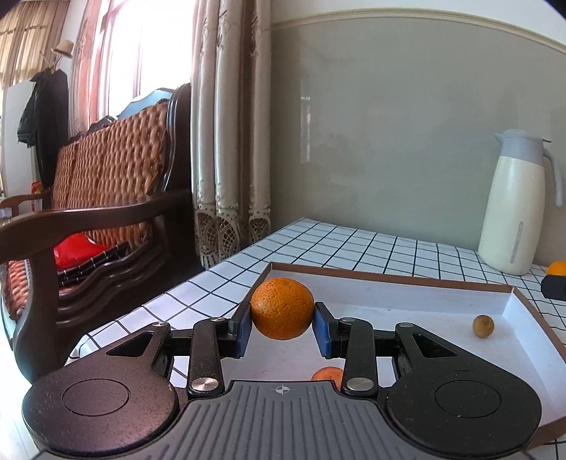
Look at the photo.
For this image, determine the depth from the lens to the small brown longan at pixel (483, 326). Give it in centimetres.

21.7

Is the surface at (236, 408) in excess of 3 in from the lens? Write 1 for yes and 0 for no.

0

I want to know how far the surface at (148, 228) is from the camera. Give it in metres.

0.674

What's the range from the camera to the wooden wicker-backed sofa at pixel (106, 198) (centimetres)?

82.1

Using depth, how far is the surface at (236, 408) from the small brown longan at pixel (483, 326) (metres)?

0.287

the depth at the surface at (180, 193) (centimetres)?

65.7

